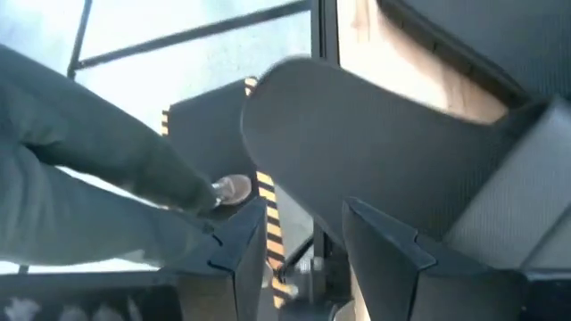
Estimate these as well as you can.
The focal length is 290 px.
Q: State the lateral offset of the black slide at (473, 25) with respect to the gripper tips. (Unit: metres) Round it.
A: right: 0.10 m
Q: Compute the depth of the black slide at (473, 25) in camera coordinates. (Unit: metres) Round it.
A: 0.17 m
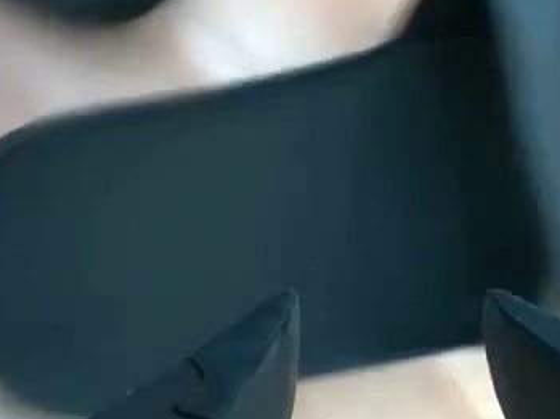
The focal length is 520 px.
Q: State the lateral offset of the black slide at (480, 154) with respect to the gripper tips. (Unit: metres) Round it.
A: right: 0.03 m
Q: Compute the depth of the black slide at (480, 154) in camera coordinates. (Unit: metres) Round it.
A: 0.16 m
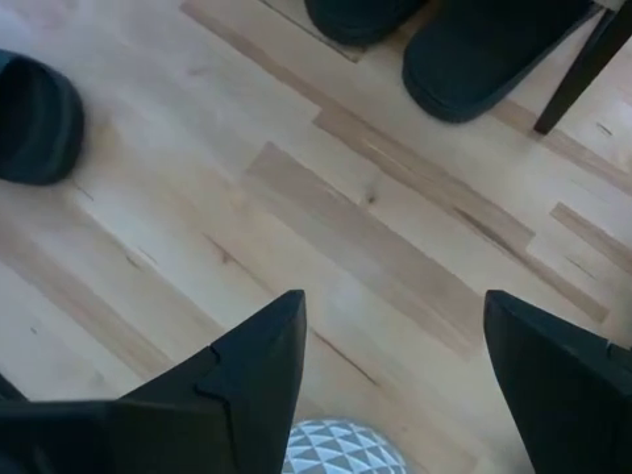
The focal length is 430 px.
Q: State the lateral offset of the black slide at (15, 109) with respect to the gripper tips. (Unit: metres) Round it.
A: left: 0.29 m
Q: Compute the depth of the black slide at (15, 109) in camera coordinates. (Unit: metres) Round it.
A: 0.34 m
